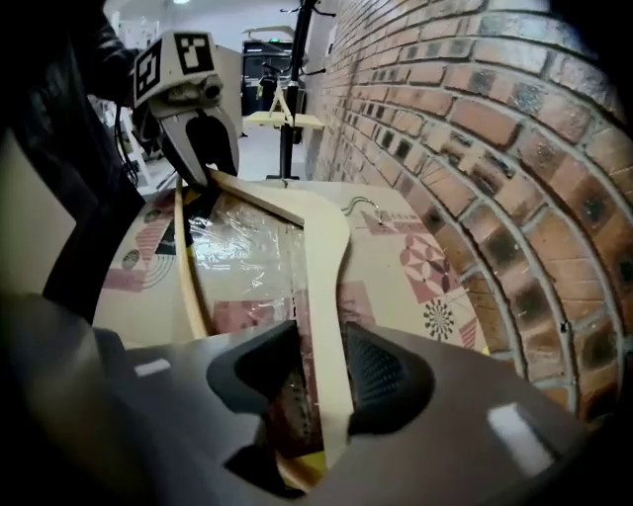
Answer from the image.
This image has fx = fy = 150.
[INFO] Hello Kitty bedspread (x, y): Not in this picture
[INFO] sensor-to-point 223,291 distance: 9.7 cm
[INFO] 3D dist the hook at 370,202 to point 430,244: 9.9 cm
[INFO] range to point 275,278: 11.0 cm
